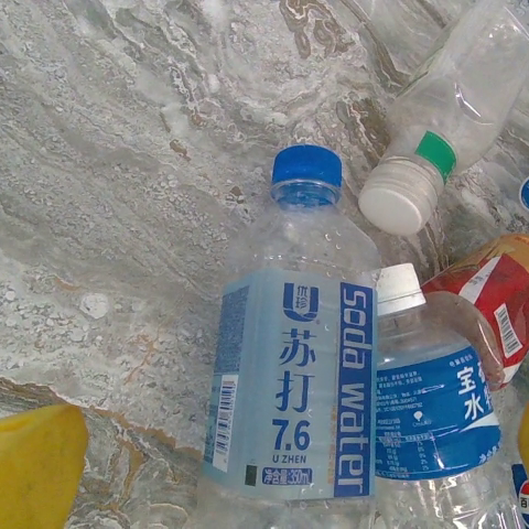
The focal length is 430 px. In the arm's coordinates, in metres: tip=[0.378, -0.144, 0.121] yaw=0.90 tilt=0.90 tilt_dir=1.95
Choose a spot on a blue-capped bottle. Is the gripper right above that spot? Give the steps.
Blue-capped bottle: pixel (289, 409)
Where the gripper would land: (168, 413)
Gap right in the image ≈ 0.025 m
Gap up in the image ≈ 0.002 m
Image right, in the arm's axes = (cos(yaw), sin(yaw)) = (cos(0.90), sin(0.90)) = (0.622, 0.783)
Image up, in the arm's axes = (-sin(yaw), cos(yaw)) = (-0.783, 0.622)
Move = gap right × image right + gap up × image up = 0.025 × (0.622, 0.783) + 0.002 × (-0.783, 0.622) = (0.014, 0.021) m
New position = tip + move = (0.378, -0.144) + (0.014, 0.021) = (0.392, -0.123) m
Length of the move = √(0.014² + 0.021²) = 0.025 m
Lined up (within 0.02 m)? 0.025 ≥ 0.02, so no
